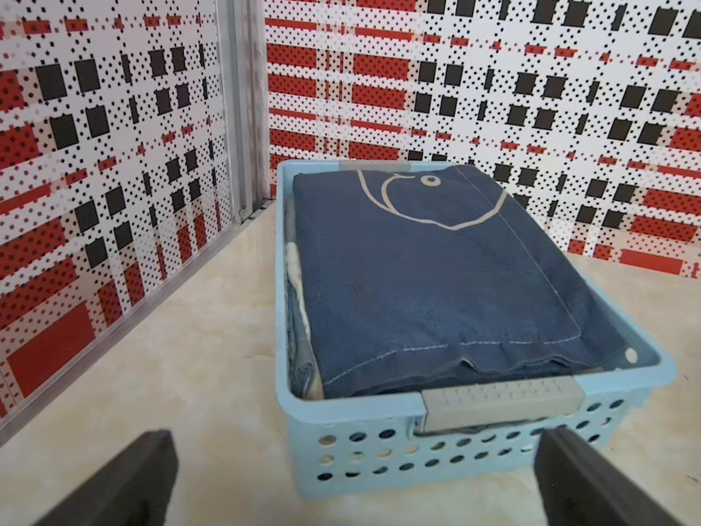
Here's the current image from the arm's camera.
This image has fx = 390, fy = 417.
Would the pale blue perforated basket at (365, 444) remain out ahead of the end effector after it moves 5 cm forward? yes
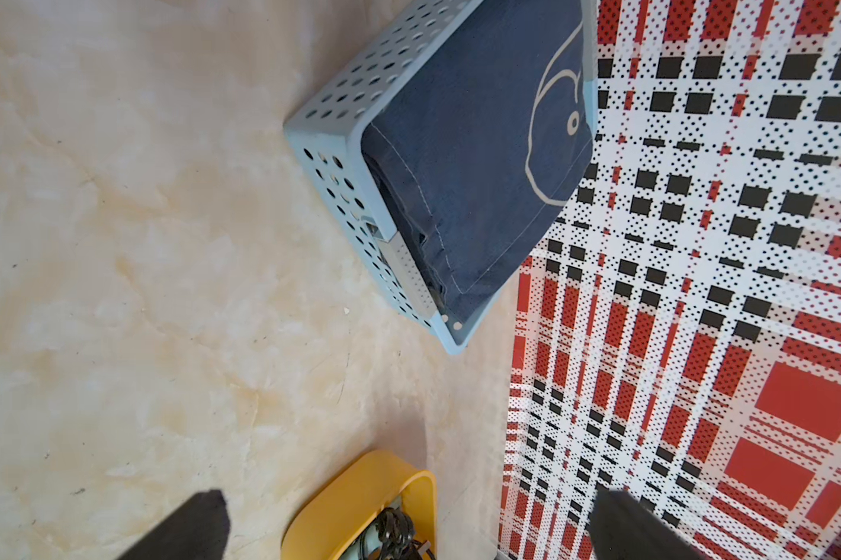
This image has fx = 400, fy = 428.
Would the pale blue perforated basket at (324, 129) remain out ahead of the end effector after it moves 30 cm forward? no
